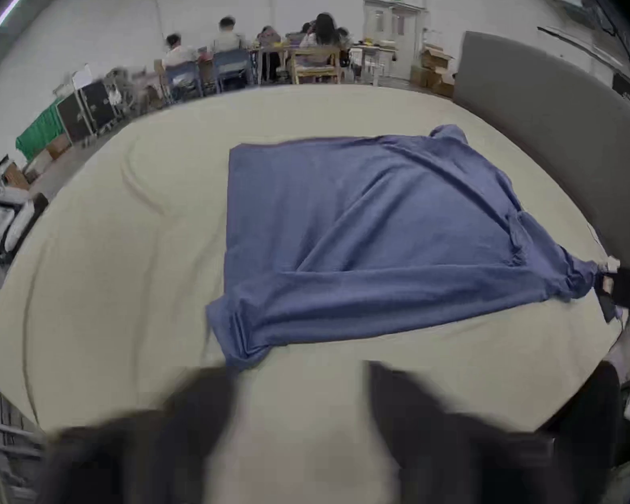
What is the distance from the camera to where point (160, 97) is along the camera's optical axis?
2.778m

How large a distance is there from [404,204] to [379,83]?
5095 mm

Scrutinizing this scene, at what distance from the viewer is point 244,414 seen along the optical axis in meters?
0.170

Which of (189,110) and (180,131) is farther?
(189,110)

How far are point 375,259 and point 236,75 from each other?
10.544 feet

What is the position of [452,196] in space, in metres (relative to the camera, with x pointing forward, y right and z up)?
(0.380, 0.263, 0.108)

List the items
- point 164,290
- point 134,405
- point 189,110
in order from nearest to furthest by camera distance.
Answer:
point 134,405
point 164,290
point 189,110

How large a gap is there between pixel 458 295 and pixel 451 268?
1.37 inches

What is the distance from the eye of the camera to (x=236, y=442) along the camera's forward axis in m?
0.152

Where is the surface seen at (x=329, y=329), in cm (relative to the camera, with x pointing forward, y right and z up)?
(21.7, 1.4, -7.6)

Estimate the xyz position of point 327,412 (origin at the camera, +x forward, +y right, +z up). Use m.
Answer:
(0.174, 0.013, -0.146)

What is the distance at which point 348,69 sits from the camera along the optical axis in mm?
3113

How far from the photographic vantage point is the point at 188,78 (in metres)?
2.243

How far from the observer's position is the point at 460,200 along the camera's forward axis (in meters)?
0.373

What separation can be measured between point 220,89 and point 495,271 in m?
3.401

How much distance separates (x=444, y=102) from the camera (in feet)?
3.228

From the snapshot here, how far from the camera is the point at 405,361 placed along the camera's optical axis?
20.2 cm

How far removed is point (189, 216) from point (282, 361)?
0.914 ft

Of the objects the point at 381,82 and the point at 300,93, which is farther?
the point at 381,82

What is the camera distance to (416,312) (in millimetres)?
231

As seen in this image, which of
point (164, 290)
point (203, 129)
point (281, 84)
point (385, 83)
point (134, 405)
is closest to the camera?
point (134, 405)

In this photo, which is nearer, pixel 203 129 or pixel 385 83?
pixel 203 129

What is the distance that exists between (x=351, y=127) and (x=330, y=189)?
12.77 inches
